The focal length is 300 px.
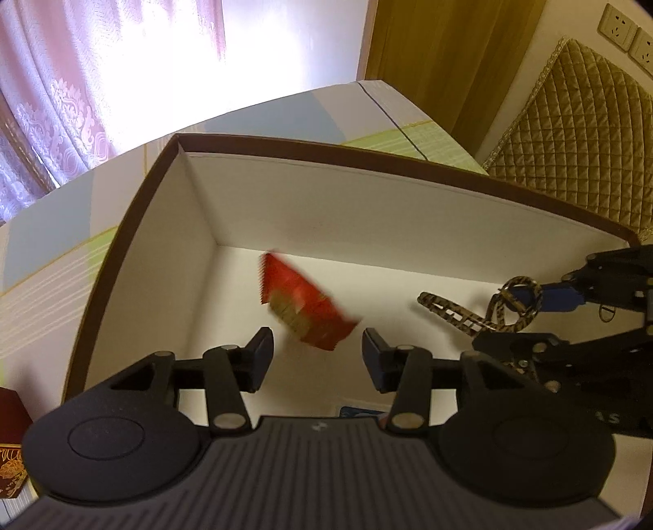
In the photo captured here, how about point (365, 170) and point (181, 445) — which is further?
point (365, 170)

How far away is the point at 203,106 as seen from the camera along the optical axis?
1.109 m

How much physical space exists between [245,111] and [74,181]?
0.234 metres

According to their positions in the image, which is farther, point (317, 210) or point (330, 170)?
point (317, 210)

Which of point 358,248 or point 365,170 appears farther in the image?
point 358,248

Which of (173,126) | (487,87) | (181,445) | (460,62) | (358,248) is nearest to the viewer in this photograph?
(181,445)

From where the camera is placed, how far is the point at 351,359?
20.8cm

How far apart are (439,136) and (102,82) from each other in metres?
1.149

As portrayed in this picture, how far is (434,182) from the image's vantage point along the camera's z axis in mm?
151

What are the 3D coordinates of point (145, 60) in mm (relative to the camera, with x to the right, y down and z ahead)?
(-634, -727, 787)

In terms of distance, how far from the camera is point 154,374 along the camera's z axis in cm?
7.7

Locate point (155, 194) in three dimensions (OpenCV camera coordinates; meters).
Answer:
(-0.083, -0.034, 0.135)

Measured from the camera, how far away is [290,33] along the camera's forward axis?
50.6 centimetres

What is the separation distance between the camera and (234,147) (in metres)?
0.151

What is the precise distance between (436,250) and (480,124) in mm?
670

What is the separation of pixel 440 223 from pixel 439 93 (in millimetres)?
466

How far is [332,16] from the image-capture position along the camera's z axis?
1.218ft

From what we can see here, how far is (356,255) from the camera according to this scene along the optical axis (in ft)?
0.758

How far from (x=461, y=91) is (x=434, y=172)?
21.15 inches

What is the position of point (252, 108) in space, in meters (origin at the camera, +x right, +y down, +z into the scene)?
(-0.085, -0.192, 0.342)

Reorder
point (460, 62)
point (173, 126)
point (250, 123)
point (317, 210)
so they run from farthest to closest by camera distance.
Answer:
point (173, 126), point (460, 62), point (250, 123), point (317, 210)

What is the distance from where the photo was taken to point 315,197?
0.584 ft

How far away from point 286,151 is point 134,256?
0.093 metres
